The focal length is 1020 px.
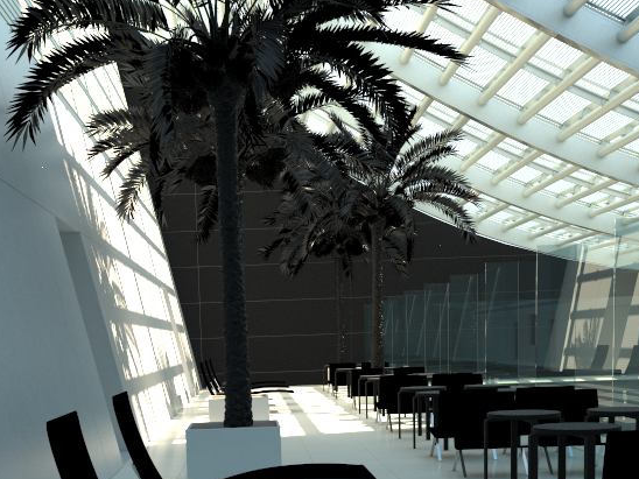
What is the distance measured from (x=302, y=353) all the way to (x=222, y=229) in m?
24.8

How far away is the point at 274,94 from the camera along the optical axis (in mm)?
11495

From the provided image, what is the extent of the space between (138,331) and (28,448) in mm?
11164

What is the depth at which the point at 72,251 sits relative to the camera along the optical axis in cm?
1489

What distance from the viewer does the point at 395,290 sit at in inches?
1422

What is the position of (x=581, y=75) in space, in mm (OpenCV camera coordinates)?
(4635, -2799, 19804)

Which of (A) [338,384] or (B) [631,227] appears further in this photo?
(A) [338,384]

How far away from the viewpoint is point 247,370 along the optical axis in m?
11.1

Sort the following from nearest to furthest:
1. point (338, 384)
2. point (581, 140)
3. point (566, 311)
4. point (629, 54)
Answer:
point (566, 311)
point (629, 54)
point (581, 140)
point (338, 384)

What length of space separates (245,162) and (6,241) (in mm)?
7768

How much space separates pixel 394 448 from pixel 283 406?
10.4 metres

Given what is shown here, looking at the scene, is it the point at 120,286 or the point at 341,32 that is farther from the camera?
the point at 120,286

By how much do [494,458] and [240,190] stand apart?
6.78 m

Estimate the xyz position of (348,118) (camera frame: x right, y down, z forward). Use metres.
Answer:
(0.75, -3.23, 29.83)

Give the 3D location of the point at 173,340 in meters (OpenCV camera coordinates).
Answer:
(-3.95, 2.67, 27.53)

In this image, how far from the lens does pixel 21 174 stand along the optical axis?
1148cm

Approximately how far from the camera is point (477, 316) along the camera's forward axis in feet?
63.4

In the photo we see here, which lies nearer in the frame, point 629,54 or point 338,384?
point 629,54

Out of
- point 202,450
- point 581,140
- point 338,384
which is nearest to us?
point 202,450

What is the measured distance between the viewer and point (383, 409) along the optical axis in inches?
787

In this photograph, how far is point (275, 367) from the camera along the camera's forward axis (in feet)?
117

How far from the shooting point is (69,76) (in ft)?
39.2

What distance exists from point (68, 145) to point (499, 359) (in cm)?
758
